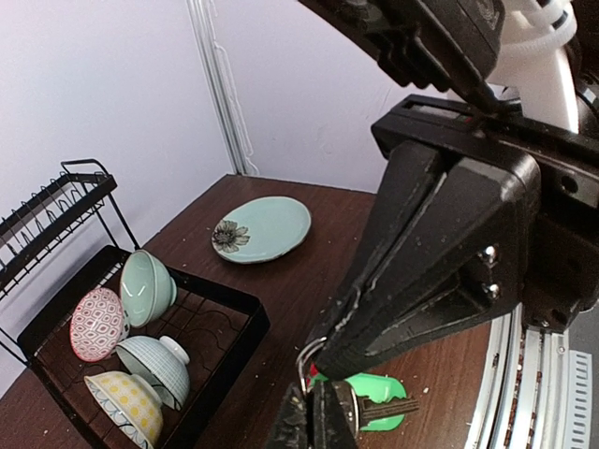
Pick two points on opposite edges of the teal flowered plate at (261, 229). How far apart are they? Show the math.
Real size ≈ 19.5 cm
Edge pixels: (216, 252), (307, 207)
Size in the image = √((307 - 216)² + (252 - 207)²) = 102 px
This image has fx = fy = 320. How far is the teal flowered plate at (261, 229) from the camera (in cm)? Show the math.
Distance = focal length · real size / size in the image = 320 · 19.5 / 102 = 61.2 cm
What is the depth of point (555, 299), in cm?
8.3
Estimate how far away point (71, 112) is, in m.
0.447
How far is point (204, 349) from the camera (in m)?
0.406
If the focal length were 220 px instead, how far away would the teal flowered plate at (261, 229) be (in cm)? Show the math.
Distance = focal length · real size / size in the image = 220 · 19.5 / 102 = 42.1 cm
